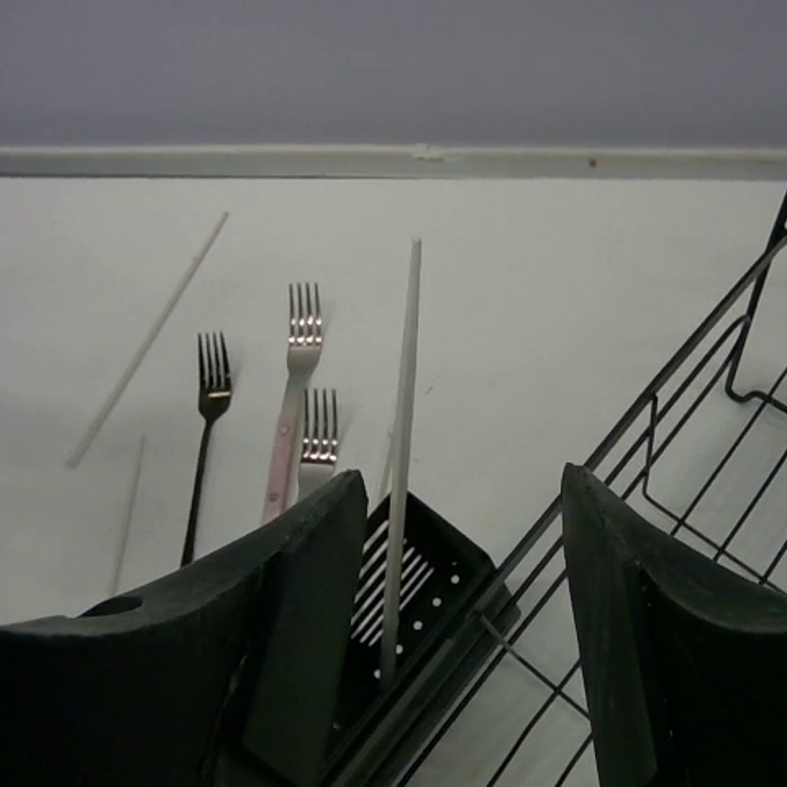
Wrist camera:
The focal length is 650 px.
How far forward must the end effector still travel before its fingertips come level with the black fork, in cm? 23
The black fork sideways from the fingers: how far, in cm? Use signs: + is left. +19
